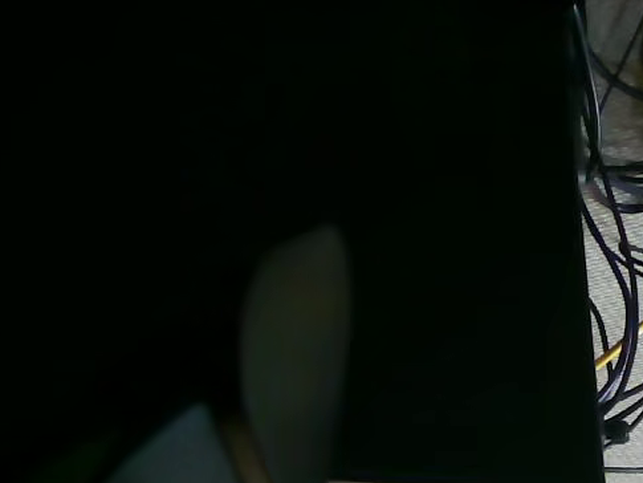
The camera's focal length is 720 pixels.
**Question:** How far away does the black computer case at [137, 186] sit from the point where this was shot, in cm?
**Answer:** Somewhere near 35.8 cm.

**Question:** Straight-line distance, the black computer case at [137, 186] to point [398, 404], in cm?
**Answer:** Just about 16.8 cm.

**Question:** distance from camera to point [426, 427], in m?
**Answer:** Point [426, 427] sits about 0.243 m away.

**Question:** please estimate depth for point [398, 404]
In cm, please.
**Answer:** Its depth is about 25.2 cm.

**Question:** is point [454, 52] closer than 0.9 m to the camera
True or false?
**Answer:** True.

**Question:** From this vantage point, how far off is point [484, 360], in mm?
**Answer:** Maybe 260 mm.

